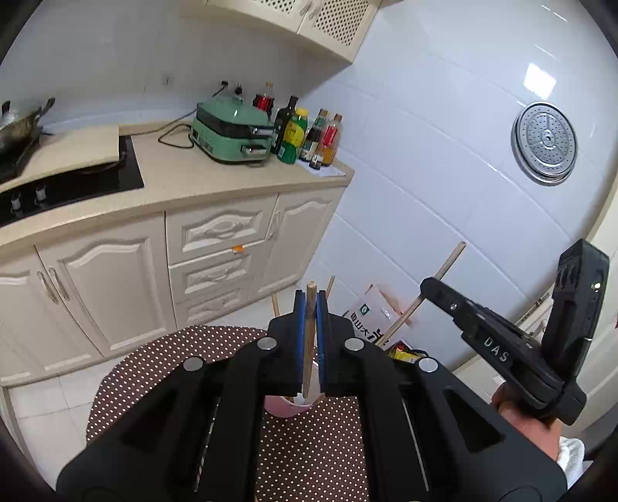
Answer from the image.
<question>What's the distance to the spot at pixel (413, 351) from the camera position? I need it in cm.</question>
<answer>98.2</answer>
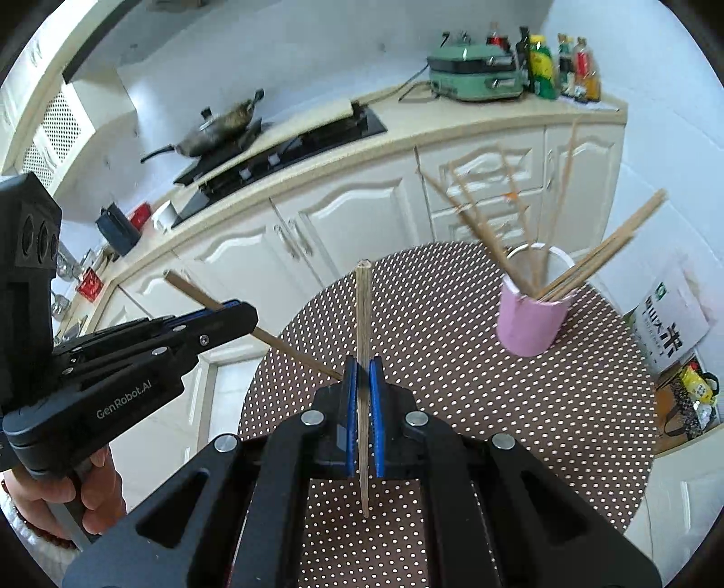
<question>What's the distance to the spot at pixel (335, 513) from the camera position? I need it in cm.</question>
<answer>23.4</answer>
